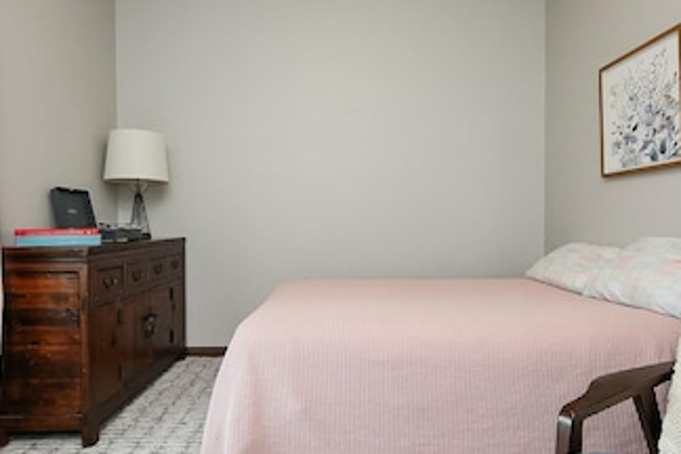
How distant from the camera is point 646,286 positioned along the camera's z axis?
215cm

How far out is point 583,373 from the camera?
1.80 m

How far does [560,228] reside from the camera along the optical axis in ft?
12.3

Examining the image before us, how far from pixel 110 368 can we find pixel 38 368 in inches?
13.0

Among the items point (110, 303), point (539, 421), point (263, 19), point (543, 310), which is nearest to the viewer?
point (539, 421)

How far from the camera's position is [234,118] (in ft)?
13.0

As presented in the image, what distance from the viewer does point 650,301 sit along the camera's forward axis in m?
2.10

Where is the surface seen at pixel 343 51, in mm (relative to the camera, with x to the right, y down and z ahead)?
(18, -1315, 3941)

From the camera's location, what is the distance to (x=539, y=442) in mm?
1826

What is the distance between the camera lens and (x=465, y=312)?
86.3 inches

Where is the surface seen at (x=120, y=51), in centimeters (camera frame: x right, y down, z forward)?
(-165, -131, 392)

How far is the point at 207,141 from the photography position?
156 inches

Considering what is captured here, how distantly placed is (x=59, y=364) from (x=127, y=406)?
23.6 inches

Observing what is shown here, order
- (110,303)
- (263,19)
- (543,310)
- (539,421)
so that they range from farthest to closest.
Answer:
(263,19)
(110,303)
(543,310)
(539,421)

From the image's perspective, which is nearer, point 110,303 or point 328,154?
point 110,303

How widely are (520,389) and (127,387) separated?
2046 mm

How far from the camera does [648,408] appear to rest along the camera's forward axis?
147 cm

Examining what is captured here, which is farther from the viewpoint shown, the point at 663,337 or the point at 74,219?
the point at 74,219

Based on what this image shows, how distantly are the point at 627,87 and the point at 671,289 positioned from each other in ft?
4.36

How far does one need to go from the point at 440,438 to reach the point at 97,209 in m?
2.87

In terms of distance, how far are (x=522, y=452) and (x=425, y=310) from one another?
0.66 metres

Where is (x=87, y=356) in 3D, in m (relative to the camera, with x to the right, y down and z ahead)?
(-1.16, 0.59, 2.38)

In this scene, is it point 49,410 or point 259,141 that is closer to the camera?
point 49,410
